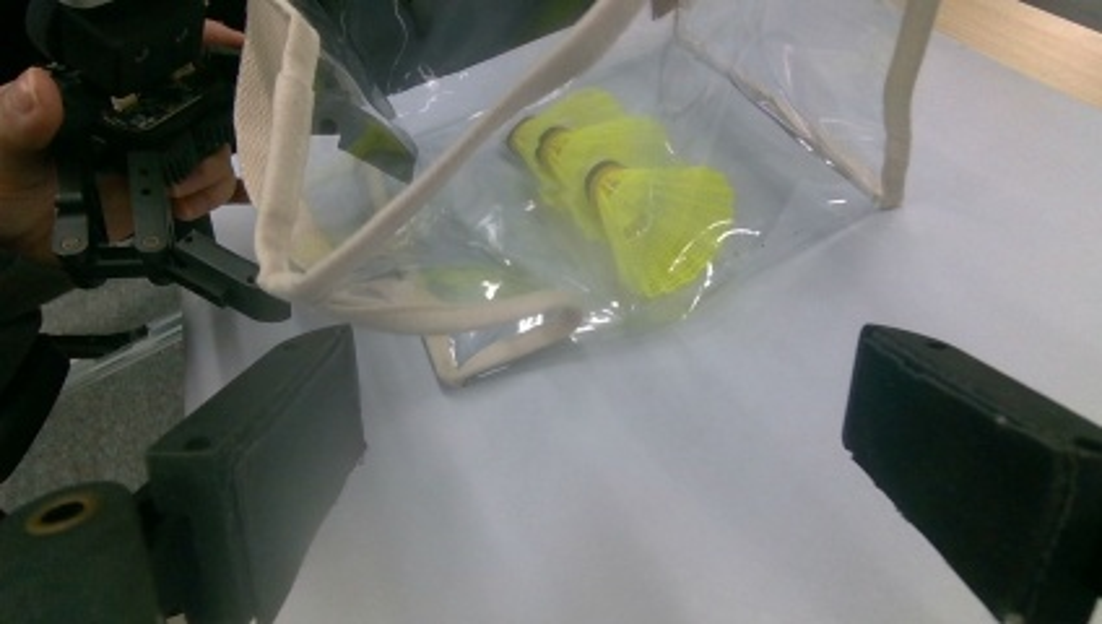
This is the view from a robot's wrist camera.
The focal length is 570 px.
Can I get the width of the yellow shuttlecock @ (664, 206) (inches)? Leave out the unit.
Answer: 2.3
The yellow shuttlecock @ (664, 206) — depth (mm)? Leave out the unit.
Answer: 245
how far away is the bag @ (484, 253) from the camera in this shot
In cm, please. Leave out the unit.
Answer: 30.7
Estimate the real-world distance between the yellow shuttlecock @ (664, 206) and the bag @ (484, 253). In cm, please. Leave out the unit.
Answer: 10.6
